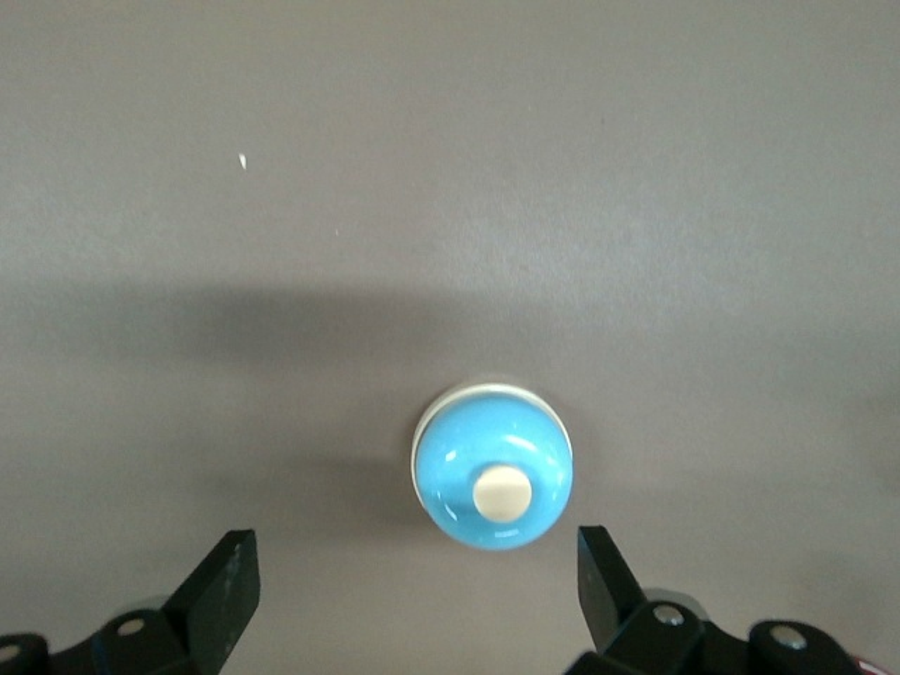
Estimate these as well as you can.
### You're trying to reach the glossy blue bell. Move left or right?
Right.

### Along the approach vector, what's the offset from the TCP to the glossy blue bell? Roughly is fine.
Approx. 3 cm.

